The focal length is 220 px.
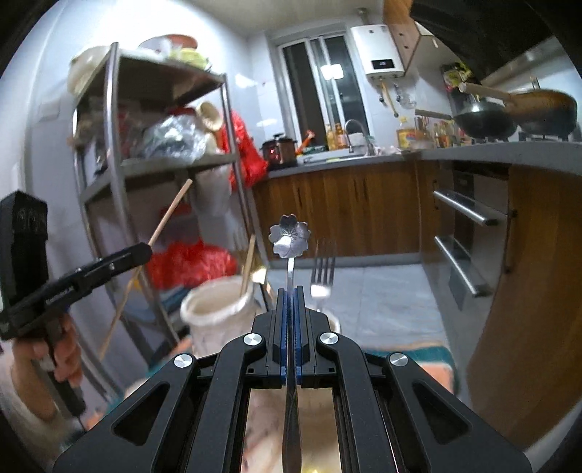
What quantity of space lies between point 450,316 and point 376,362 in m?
0.979

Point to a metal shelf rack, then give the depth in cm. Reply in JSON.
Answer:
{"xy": [109, 152], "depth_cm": 37.0}

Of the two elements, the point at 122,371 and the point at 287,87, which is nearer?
the point at 122,371

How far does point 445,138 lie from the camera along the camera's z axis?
1.226m

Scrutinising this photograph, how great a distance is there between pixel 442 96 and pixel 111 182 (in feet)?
6.769

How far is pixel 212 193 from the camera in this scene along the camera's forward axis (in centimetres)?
102.2

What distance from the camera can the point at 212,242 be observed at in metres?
1.240

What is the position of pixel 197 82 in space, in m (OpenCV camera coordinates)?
(-0.394, -0.661, 0.707)

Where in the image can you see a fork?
(322,269)

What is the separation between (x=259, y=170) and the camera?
4.724ft

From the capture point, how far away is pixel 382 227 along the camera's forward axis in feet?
4.819

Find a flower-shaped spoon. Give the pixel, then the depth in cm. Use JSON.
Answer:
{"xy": [290, 236], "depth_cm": 14.5}

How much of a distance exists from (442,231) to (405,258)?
2.071 ft

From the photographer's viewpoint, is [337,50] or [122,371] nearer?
[122,371]

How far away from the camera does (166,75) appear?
53.8cm

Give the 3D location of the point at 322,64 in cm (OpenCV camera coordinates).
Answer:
(31.1, -179.2, 174.7)

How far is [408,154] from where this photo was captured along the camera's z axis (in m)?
1.196

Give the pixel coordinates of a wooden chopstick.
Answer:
[167, 216]

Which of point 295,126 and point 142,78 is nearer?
point 142,78

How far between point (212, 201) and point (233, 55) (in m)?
1.462

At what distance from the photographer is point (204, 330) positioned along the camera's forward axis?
0.190 meters

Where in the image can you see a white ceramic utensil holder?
(214,309)
